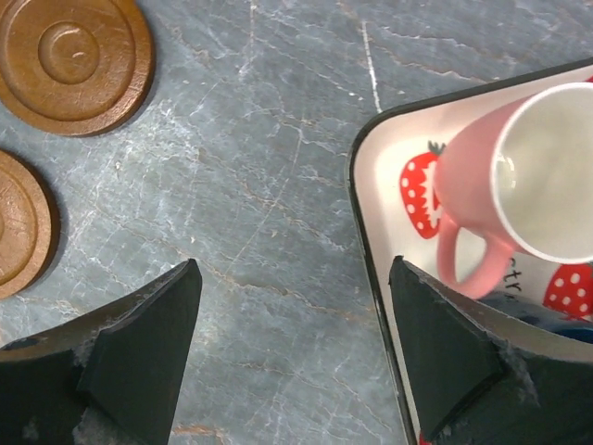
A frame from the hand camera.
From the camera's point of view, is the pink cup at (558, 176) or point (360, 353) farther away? point (360, 353)
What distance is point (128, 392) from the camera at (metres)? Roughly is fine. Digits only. 0.09
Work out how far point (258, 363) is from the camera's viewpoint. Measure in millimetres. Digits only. 293
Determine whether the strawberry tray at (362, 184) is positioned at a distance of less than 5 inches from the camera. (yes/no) no
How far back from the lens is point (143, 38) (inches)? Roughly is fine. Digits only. 10
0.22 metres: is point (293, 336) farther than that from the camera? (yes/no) yes
